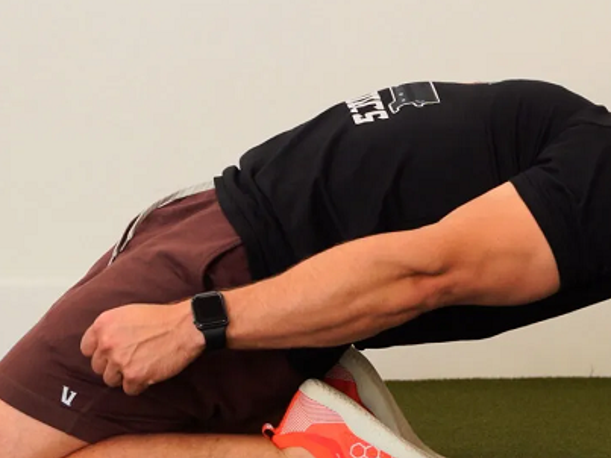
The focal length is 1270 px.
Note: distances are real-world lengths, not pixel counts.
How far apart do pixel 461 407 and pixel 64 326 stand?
144 cm

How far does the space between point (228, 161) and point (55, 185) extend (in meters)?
0.49

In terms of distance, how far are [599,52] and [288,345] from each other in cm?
186

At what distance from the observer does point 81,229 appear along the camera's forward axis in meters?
3.62

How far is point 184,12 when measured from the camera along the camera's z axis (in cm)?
353

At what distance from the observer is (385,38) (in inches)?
139

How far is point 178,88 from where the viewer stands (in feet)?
11.7

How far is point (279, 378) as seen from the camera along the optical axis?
2.22 m

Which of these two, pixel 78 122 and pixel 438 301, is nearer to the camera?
pixel 438 301

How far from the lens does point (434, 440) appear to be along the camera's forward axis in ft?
9.74

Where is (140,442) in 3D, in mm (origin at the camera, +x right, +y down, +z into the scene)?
(-276, 356, 2145)

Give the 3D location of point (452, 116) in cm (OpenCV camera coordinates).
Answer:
(25, -19, 217)

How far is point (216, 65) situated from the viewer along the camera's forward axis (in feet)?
11.6

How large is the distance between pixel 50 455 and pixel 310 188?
619mm

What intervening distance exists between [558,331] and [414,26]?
960 mm

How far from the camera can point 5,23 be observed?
11.7 feet

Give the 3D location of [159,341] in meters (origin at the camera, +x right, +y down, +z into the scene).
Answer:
(-0.23, 0.18, 1.99)

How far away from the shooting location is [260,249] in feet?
7.13

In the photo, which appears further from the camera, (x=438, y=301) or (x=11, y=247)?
(x=11, y=247)

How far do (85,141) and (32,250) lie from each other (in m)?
0.35

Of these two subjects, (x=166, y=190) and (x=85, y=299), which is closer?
(x=85, y=299)
